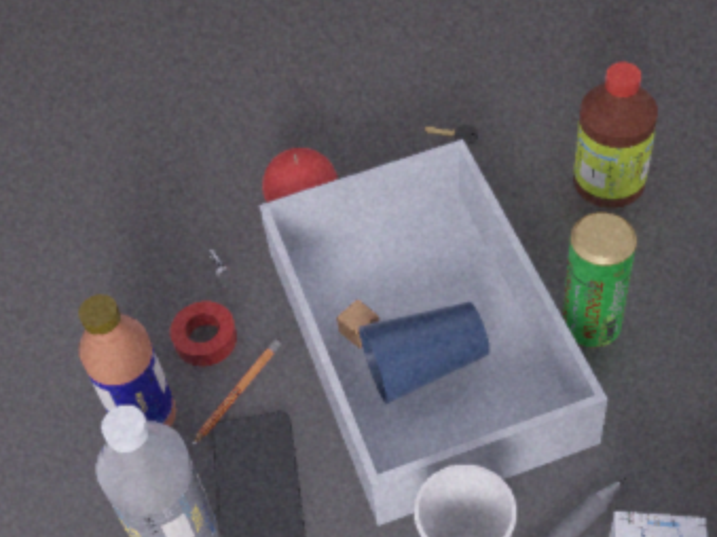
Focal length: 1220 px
- the can at 597,278 camera depth: 0.992 m
- direct distance the phone at 259,495–the surface at 225,102: 0.463 m
- estimated depth of the phone at 259,495: 1.015 m
- direct distance the surface at 479,220–the can at 597,278: 0.185 m
